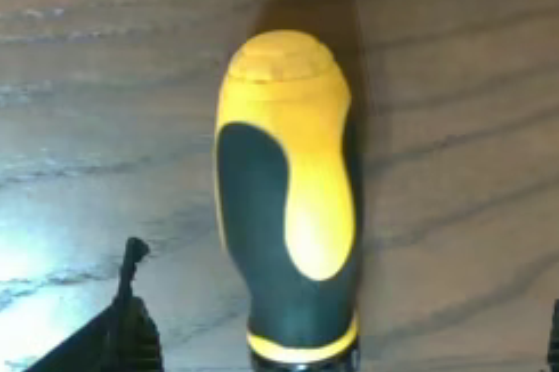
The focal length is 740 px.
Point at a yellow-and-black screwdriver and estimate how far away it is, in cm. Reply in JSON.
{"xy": [288, 167], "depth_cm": 13.9}
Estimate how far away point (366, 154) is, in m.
0.173
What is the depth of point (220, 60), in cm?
16.5
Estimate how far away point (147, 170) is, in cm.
16.7
